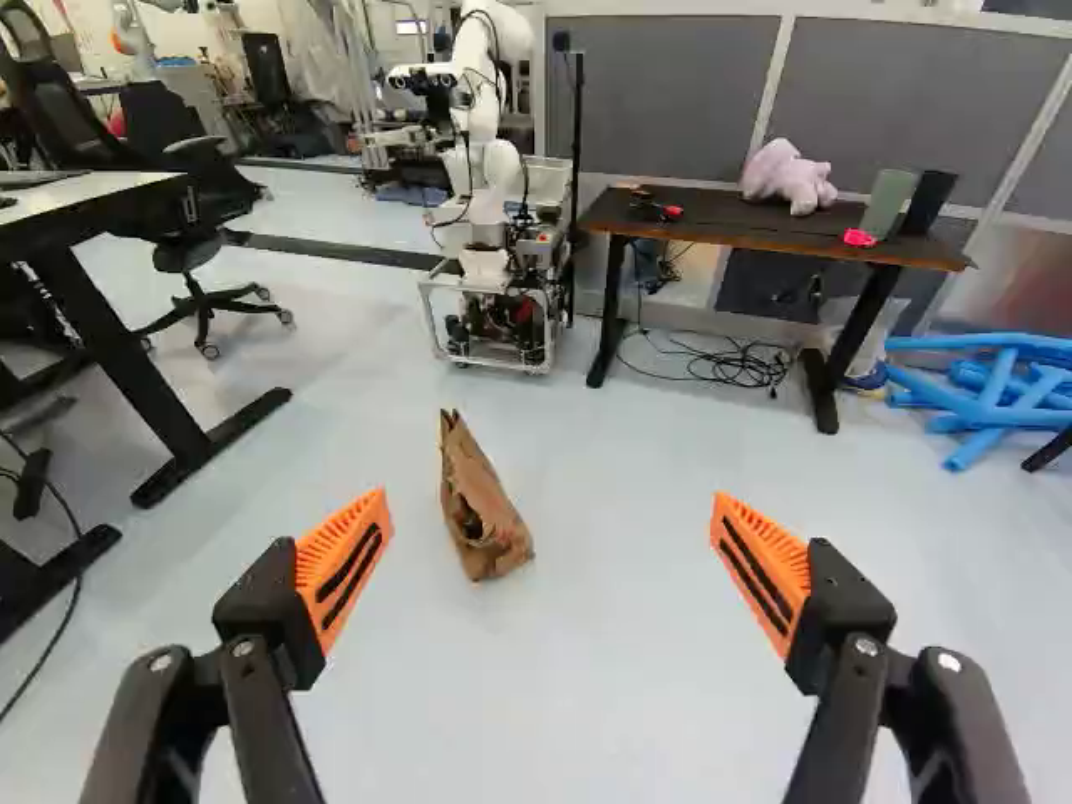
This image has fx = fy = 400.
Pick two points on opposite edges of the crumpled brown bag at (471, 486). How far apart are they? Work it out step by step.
Real span ≈ 43.6 cm
Edges: (442, 409), (505, 573)
Span in the image = sqrt((505 - 442)^2 + (573 - 409)^2) = 176 px
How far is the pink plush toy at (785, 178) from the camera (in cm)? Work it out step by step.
Real span ≈ 30.7 cm
Edges: (749, 161), (832, 202)
Span in the image = sqrt((832 - 749)^2 + (202 - 161)^2) = 93 px
Distance = focal length * real span / span in the image = 400 * 30.7 / 93 = 132.0 cm
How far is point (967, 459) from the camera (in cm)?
128.3
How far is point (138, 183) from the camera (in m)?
0.814
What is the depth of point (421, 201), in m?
3.745
